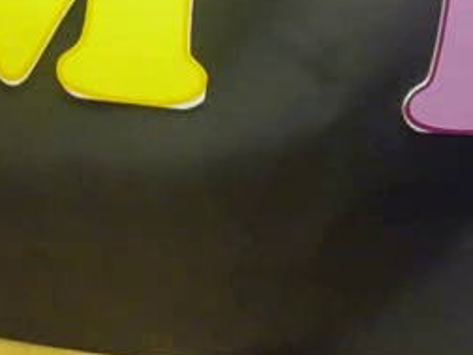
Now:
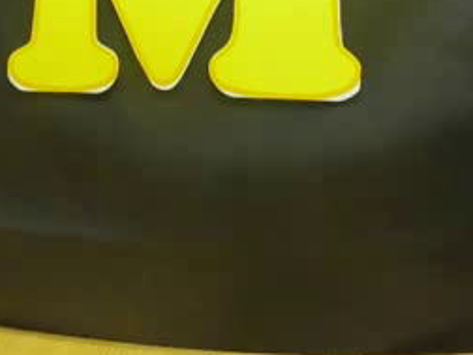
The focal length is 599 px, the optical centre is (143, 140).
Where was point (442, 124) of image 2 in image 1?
[286, 139]
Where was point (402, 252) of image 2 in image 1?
[241, 263]
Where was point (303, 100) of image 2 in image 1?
[148, 106]
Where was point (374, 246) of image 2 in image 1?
[212, 256]
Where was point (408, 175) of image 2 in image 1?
[248, 187]
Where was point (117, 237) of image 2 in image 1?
out of view
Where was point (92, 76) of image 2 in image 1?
out of view
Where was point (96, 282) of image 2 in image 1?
out of view
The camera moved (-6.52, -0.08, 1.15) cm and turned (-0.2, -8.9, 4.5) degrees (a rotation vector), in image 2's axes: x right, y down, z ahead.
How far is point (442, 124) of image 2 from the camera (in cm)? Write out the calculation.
In image 1: (286, 139)
Lens distortion: too large to triangulate
Depth ≈ 53.6 cm
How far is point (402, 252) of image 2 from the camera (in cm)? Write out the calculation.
In image 1: (241, 263)
Lens distortion: too large to triangulate
Depth ≈ 58.6 cm
